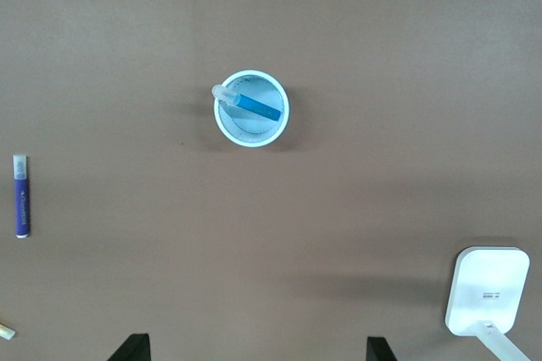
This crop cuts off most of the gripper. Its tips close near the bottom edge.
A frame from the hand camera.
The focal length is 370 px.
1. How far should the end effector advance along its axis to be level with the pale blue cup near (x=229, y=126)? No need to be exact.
34 centimeters
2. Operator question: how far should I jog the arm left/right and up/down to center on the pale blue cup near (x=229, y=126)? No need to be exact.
6 centimeters to the left, 13 centimeters up
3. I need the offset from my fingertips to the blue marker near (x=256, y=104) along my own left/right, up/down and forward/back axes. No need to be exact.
2 centimeters to the left, 16 centimeters up, 34 centimeters forward
